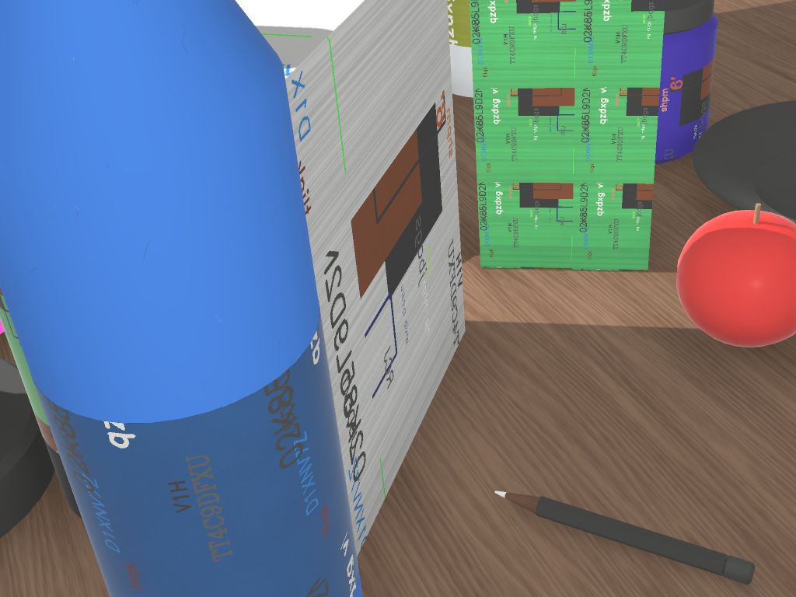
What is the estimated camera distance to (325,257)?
37.1 cm

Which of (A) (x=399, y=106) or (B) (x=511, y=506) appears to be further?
(B) (x=511, y=506)

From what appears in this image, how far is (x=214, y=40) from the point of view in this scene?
0.842ft

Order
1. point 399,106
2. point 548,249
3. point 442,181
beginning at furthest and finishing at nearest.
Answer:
point 548,249
point 442,181
point 399,106

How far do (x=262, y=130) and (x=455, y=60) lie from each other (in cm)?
55.3

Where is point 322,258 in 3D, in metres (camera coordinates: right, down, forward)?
(-0.026, -0.014, 0.369)

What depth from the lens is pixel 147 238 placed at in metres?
0.257

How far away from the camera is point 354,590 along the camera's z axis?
1.250ft

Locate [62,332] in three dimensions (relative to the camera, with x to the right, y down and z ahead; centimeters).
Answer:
(-8.7, 0.9, 27.6)

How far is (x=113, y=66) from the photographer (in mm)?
243

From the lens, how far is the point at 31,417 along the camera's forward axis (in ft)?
1.591

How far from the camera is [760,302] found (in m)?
0.500

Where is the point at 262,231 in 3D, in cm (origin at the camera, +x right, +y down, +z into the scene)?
(-3.5, -1.7, 27.7)

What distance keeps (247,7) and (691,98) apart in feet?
1.244

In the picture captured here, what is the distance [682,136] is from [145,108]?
50.7cm

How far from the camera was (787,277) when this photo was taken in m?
0.498

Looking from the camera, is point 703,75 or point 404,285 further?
point 703,75

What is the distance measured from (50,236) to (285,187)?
0.062 meters

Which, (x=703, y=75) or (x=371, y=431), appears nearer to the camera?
(x=371, y=431)

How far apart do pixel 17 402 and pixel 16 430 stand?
0.020m

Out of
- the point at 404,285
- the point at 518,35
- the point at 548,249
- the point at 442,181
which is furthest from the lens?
the point at 548,249

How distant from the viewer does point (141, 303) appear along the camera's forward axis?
267mm

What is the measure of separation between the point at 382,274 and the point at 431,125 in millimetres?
78
